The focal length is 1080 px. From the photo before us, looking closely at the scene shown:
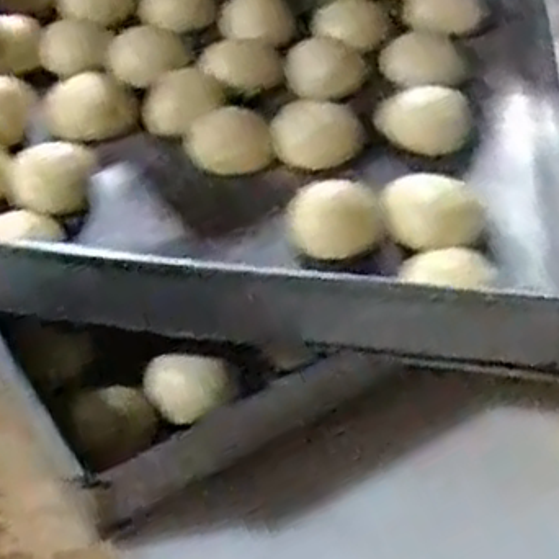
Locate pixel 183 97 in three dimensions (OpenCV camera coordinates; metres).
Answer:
(-0.063, -0.121, 0.705)

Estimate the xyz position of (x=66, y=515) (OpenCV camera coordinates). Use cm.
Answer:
(-11.8, 12.9, 60.3)

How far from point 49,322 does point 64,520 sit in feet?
0.354

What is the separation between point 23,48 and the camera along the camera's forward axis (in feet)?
2.379

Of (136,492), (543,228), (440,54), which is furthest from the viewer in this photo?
(440,54)

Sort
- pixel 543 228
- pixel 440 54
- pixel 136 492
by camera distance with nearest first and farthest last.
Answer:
pixel 136 492, pixel 543 228, pixel 440 54

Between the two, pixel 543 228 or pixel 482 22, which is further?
pixel 482 22

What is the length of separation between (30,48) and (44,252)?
23.1 centimetres

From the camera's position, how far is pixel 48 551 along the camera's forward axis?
0.600 metres

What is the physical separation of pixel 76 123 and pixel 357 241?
0.672ft

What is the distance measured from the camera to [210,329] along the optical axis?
1.927 ft

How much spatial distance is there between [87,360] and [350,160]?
21.7 centimetres

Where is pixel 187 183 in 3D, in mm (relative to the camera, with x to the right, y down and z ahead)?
(-58, -60, 677)

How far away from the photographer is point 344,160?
70.7 cm

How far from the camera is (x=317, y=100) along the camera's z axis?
715 millimetres

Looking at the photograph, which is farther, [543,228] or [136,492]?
[543,228]

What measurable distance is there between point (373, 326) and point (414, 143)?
0.564ft

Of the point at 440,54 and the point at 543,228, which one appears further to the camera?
the point at 440,54

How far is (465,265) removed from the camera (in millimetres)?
621

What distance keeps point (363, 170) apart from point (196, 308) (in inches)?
7.16

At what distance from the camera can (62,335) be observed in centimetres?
60.7

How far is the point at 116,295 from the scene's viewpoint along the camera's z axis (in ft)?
1.887

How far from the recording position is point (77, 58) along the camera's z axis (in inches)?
28.82
